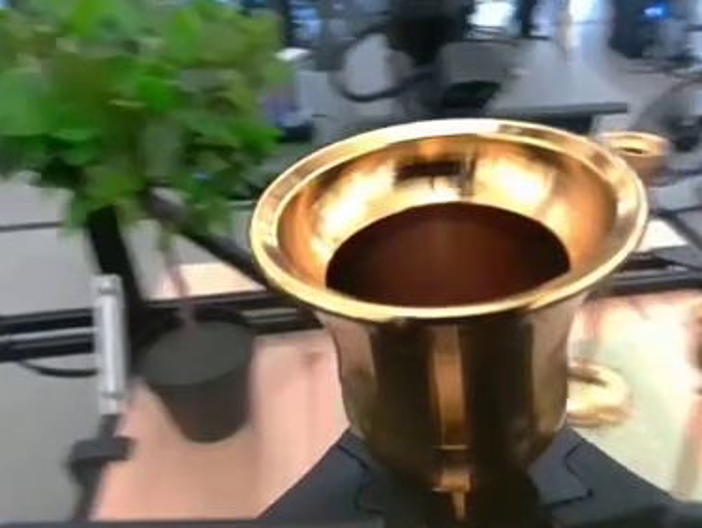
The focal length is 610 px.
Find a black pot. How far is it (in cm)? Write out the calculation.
Position in the image: (196, 359)
Edges: (178, 327), (245, 422)
Size in pixels = sqrt((245 - 178)^2 + (422 - 327)^2) = 116 px
Physical size ≈ 11.9 cm
Distance from the camera = focal length * physical size / size in pixels = 610 * 11.9 / 116 = 62.6 cm
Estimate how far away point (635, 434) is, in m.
0.603
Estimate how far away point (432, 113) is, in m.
0.477
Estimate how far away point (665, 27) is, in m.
4.655
